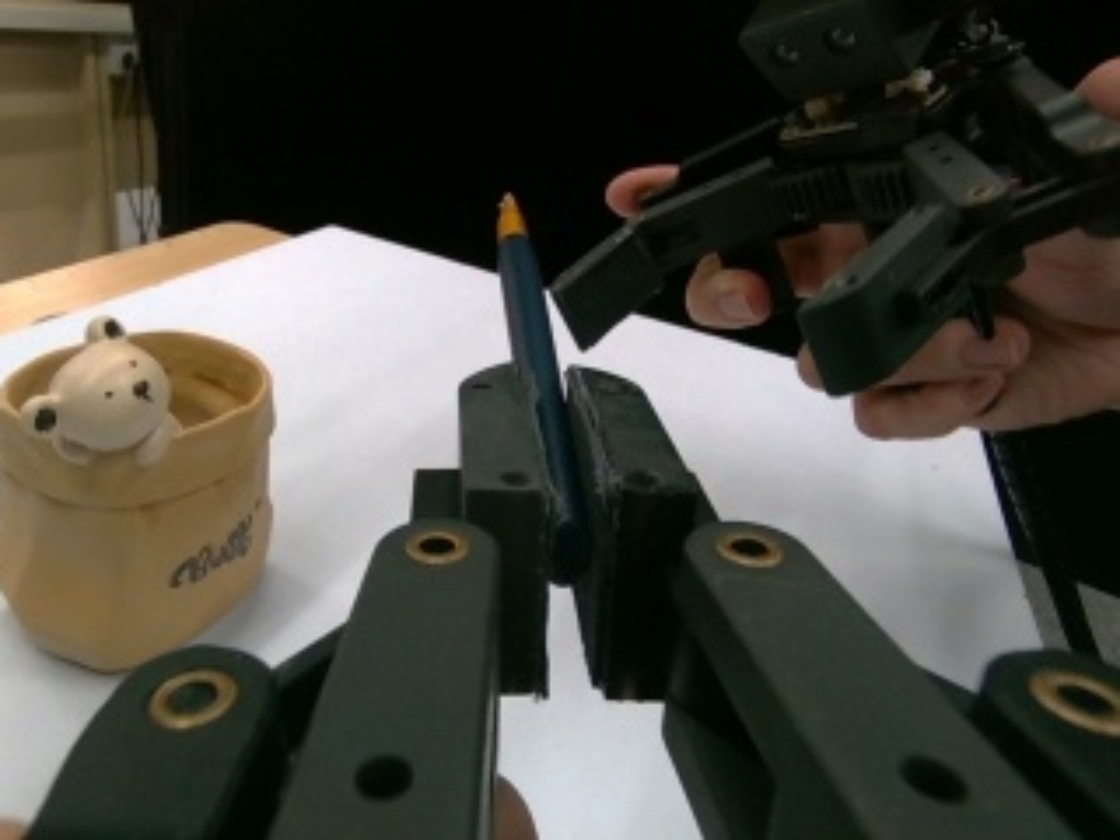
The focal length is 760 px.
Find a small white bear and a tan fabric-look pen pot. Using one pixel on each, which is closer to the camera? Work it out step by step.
Small white bear: at (99, 411), depth ≈ 17.9 cm
Tan fabric-look pen pot: at (131, 544), depth ≈ 20.5 cm
Compare the depths: 17.9 < 20.5
Answer: small white bear
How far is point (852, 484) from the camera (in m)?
0.387
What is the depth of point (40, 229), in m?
1.866
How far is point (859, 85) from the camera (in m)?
0.213
